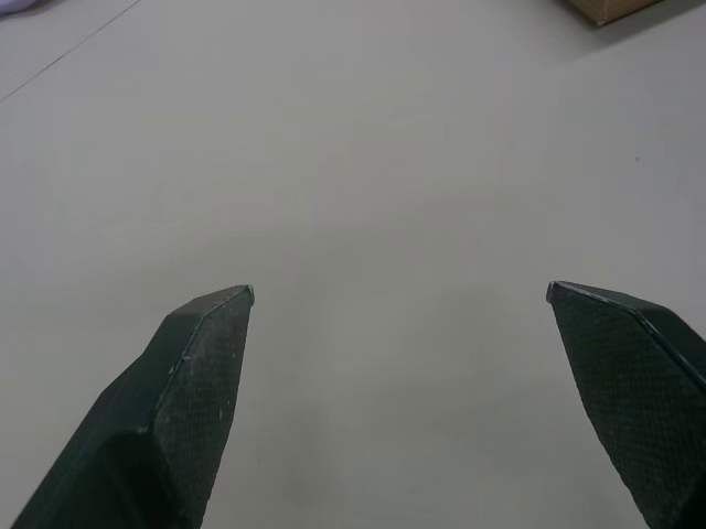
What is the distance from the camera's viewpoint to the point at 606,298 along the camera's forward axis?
80 millimetres

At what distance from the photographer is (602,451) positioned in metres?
0.068

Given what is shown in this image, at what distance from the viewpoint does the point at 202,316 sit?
0.073 metres

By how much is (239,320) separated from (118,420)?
38 millimetres

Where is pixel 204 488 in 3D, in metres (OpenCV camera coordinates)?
(-0.024, 0.036, 0.069)

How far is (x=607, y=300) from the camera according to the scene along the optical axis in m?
0.079

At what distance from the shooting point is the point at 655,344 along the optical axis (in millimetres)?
66

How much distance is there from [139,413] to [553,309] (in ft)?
0.277

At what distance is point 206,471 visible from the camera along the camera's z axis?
70 mm

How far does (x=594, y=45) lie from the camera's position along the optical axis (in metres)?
0.179

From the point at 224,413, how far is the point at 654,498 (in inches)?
2.81

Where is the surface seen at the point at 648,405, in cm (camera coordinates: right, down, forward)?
(4.6, 2.2, 6.7)

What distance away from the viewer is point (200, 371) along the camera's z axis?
0.224 ft

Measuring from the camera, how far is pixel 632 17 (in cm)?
18.3

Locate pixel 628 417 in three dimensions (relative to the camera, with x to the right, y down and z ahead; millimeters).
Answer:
(46, 25, 72)
